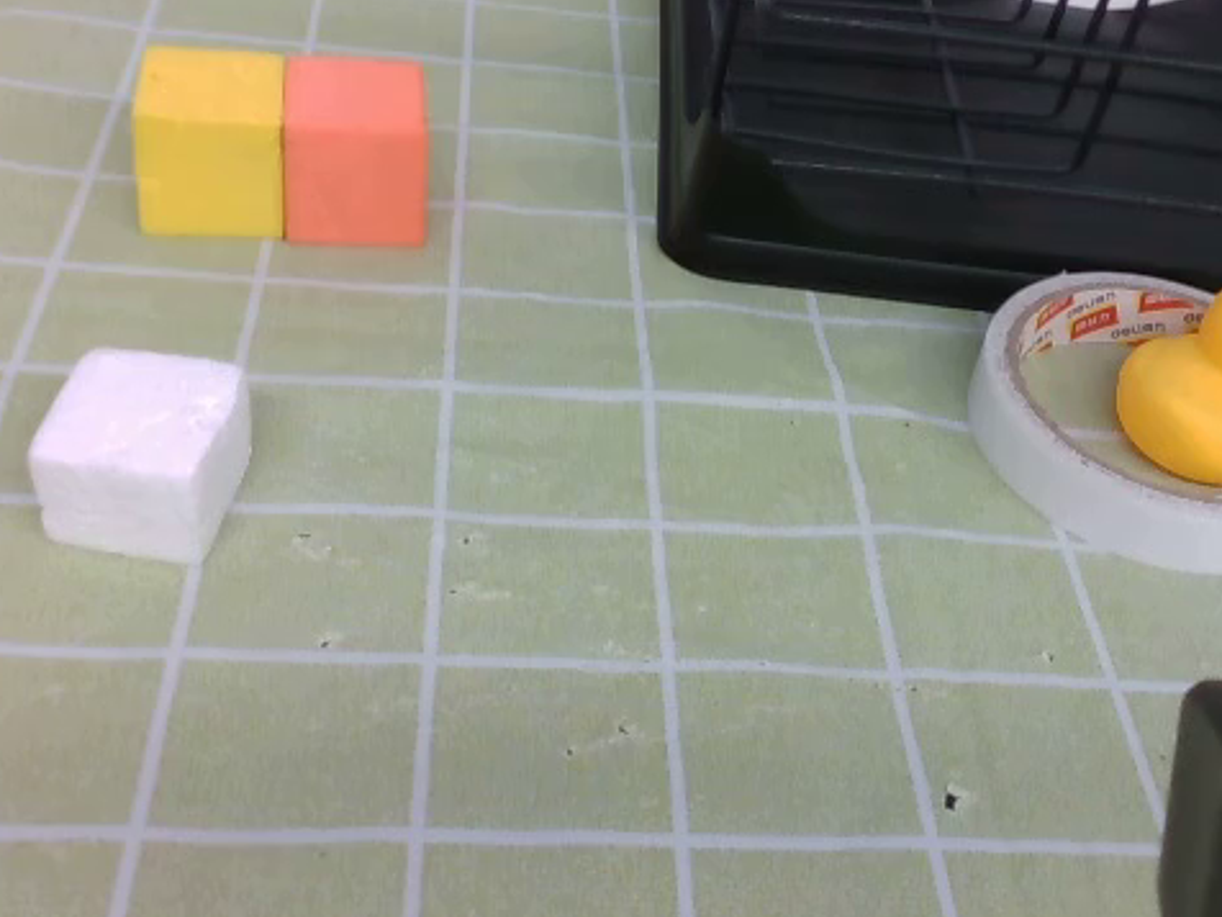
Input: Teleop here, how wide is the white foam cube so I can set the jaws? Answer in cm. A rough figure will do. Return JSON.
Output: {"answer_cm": 4}
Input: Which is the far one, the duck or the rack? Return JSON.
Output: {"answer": "rack"}
